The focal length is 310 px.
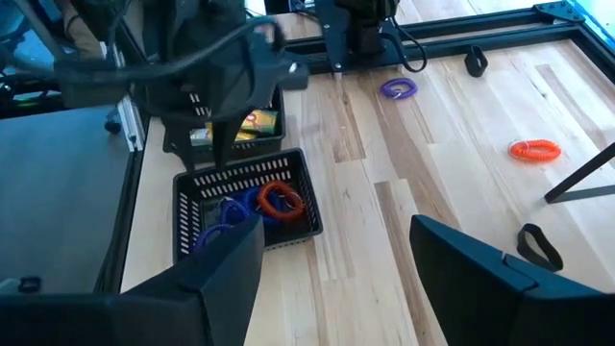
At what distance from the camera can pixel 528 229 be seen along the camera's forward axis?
349 mm

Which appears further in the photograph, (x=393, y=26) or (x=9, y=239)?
(x=9, y=239)

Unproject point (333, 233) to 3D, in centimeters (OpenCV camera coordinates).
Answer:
(2.5, 7.2, 37.8)

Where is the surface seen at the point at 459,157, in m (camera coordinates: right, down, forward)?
(0.200, -0.023, 0.425)

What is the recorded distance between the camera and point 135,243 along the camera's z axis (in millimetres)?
383

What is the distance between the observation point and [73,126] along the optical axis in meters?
1.648

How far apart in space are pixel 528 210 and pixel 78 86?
460 mm

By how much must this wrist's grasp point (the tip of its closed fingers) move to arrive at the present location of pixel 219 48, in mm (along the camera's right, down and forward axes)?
(-72, -100, 92)

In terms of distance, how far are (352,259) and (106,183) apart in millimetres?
1485

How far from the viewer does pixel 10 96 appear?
50.2 cm

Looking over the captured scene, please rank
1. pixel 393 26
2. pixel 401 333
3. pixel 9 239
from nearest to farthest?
pixel 401 333, pixel 393 26, pixel 9 239

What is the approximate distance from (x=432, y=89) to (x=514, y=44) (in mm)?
187

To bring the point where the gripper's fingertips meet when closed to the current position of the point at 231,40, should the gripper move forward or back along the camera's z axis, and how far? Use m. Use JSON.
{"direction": "forward", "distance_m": 0.093}

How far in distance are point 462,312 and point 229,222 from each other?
0.335 metres

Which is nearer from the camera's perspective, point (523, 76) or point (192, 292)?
point (192, 292)

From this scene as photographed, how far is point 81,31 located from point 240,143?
999 millimetres

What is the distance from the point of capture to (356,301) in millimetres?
336

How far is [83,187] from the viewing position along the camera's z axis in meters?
1.432

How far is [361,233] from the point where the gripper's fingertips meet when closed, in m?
0.276

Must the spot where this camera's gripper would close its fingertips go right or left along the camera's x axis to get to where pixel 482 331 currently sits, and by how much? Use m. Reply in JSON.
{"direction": "right", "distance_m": 0.027}

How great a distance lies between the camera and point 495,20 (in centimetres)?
55.1

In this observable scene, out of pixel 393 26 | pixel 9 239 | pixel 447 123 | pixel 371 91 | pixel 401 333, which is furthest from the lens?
pixel 9 239

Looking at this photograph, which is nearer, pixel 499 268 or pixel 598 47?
pixel 499 268

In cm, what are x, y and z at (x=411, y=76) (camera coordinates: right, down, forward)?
(16.2, -16.0, 51.3)

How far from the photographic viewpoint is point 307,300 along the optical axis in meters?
0.339

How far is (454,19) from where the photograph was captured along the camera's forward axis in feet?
1.829

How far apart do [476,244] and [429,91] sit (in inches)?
18.14
